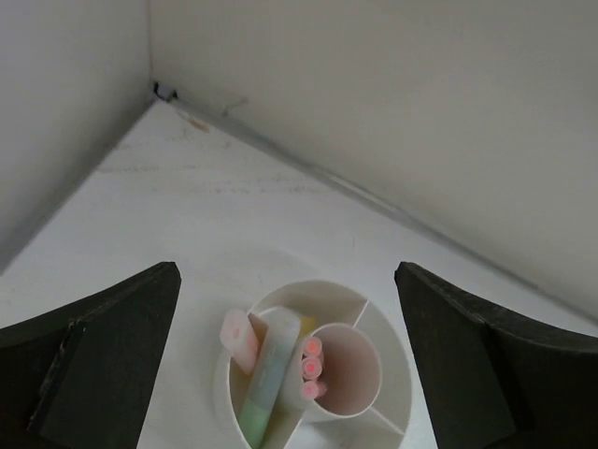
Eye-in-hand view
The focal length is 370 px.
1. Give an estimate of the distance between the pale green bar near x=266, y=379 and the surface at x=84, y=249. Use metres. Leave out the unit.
0.214
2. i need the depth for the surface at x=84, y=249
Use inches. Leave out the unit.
13.3
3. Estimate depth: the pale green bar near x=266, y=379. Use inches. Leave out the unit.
10.0
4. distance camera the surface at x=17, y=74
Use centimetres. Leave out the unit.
26.6
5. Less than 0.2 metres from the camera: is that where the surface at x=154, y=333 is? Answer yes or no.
yes
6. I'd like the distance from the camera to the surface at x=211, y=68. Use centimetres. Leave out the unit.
43.9
